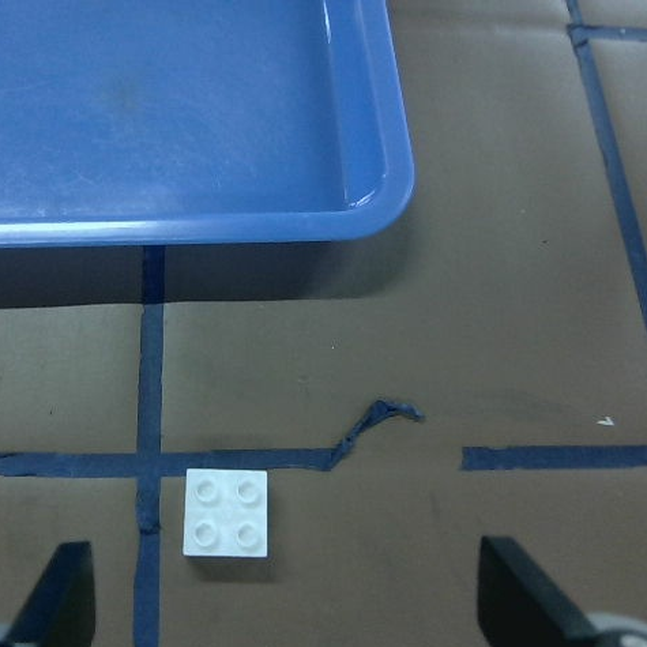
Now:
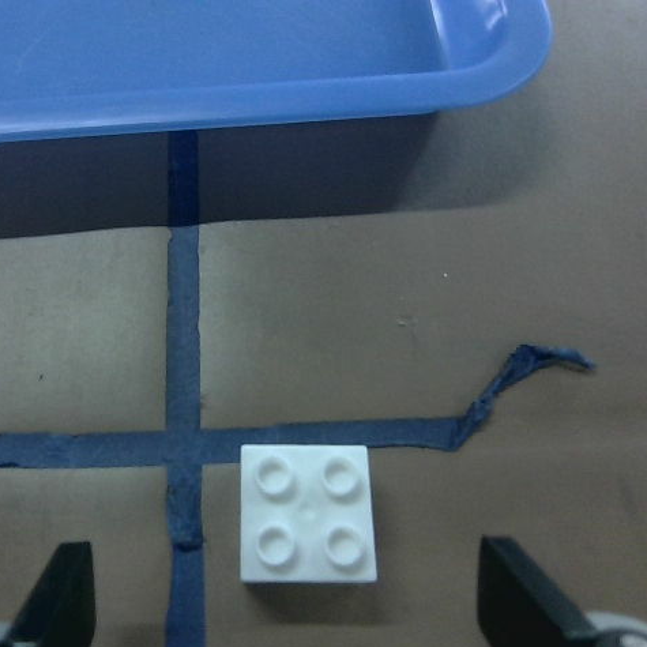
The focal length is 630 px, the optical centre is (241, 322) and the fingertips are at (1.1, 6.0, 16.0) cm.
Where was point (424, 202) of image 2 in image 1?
[323, 292]
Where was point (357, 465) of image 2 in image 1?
[259, 484]
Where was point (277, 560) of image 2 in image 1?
[206, 543]
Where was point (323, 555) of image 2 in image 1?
[235, 540]
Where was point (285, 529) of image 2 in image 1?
[212, 524]
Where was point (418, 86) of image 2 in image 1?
[318, 222]
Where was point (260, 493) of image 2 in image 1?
[197, 501]
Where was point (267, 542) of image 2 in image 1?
[200, 532]
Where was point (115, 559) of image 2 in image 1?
[101, 539]
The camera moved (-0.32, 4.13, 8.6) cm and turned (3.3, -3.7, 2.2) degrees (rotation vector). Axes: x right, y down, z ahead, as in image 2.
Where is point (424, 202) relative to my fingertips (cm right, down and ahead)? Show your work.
Same point in image 1: (323, 292)
Lens distortion: small
Without the rotation = (323, 292) rotated by (-3.3, 3.7, -2.2) degrees = (364, 324)
Disparity in y = 324 - 202 = 122 px
Pixels from centre = 324 - 322 = 2 px
Depth = (focal length * move down - pixels from centre * move ahead) / disparity = (630 * 4.13 - 2 * 8.6) / 122 = (2601.9 - 17.2) / 122 = 2584.7 / 122 = 21.2 cm
Right of the camera = (x - centre x) * depth / focal length = (424 - 241) * 21.2 / 630 = 6.2 cm
Down from the camera = (y - centre y) * depth / focal length = (202 - 322) * 21.2 / 630 = -4.0 cm
Offset = (right, down, depth) - fingertips = (6.2, -4.0, 21.2) - (1.1, 6.0, 16.0) = (5.1, -10.0, 5.2) cm
Between the fingers? no
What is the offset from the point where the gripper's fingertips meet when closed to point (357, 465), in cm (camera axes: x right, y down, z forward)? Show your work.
Same point in image 1: (259, 484)
Lens distortion: small
Without the rotation = (259, 484) rotated by (-3.3, 3.7, -2.2) degrees = (308, 522)
Disparity in y = 522 - 465 = 57 px
Pixels from centre = 522 - 322 = 200 px
Depth = (focal length * move down - pixels from centre * move ahead) / disparity = (630 * 4.13 - 200 * 8.6) / 57 = (2601.9 - 1720) / 57 = 881.9 / 57 = 15.5 cm
Right of the camera = (x - centre x) * depth / focal length = (357 - 241) * 15.5 / 630 = 2.9 cm
Down from the camera = (y - centre y) * depth / focal length = (465 - 322) * 15.5 / 630 = 3.5 cm
Offset = (right, down, depth) - fingertips = (2.9, 3.5, 15.5) - (1.1, 6.0, 16.0) = (1.8, -2.5, -0.5) cm
Between the fingers? no
